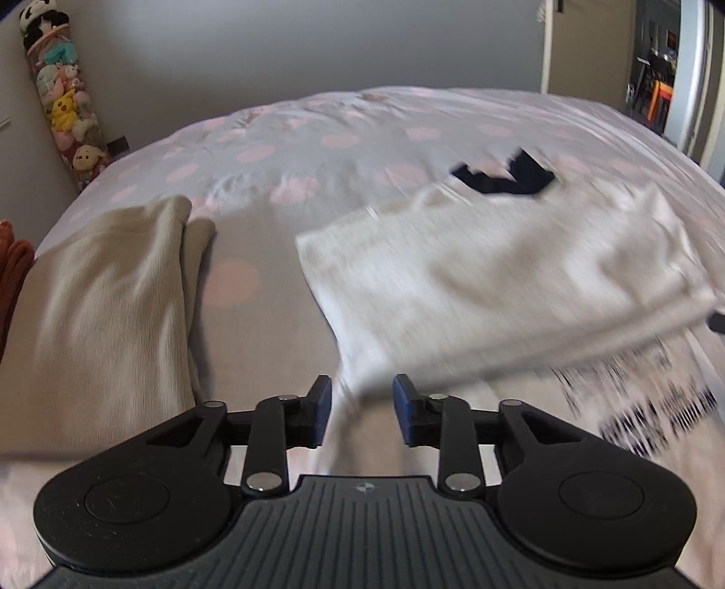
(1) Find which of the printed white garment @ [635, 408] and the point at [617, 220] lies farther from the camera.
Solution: point at [617, 220]
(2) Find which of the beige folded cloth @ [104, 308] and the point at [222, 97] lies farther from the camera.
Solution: point at [222, 97]
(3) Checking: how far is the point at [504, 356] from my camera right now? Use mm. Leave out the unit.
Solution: 217
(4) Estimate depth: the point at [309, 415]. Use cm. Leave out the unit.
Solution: 10.0
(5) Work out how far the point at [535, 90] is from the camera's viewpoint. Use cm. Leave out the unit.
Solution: 140.2
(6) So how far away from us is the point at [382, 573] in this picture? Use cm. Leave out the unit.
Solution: 3.9
